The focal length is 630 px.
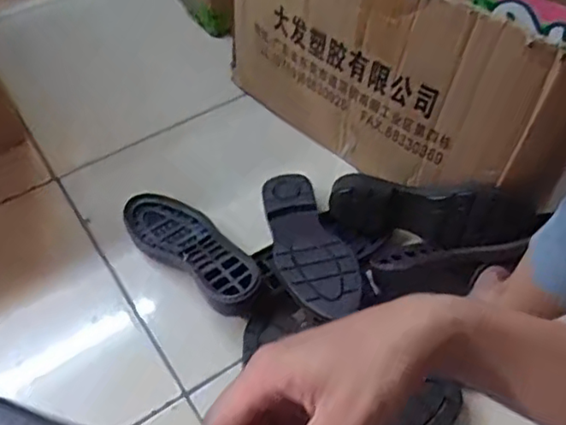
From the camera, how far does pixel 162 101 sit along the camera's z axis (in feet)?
4.764

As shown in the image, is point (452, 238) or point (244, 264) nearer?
point (244, 264)

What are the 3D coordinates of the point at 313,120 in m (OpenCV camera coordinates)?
(0.049, -0.149, 1.017)

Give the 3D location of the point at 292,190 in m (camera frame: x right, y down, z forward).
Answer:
(0.015, -0.033, 0.932)

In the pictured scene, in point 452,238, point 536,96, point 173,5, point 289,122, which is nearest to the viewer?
point 536,96

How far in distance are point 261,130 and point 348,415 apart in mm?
853

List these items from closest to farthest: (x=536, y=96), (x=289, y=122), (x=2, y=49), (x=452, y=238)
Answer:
(x=536, y=96) → (x=452, y=238) → (x=289, y=122) → (x=2, y=49)

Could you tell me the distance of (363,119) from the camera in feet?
2.958

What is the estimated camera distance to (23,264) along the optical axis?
3.021ft

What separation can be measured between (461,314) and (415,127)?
1.947ft

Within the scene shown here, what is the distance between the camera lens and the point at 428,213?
876 millimetres

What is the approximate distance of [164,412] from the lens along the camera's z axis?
0.782 meters

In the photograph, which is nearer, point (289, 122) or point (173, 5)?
point (289, 122)

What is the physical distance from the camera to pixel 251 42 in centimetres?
102.0

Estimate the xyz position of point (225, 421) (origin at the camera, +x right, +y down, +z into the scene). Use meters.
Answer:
(-0.028, 0.102, 0.308)

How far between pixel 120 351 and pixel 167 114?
0.749m

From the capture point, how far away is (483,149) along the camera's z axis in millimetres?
989

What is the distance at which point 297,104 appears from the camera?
40.17 inches

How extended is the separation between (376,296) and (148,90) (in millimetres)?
846

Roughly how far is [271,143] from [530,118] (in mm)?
416

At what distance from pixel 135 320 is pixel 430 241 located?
1.374 ft

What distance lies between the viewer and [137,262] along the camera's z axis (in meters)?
0.891
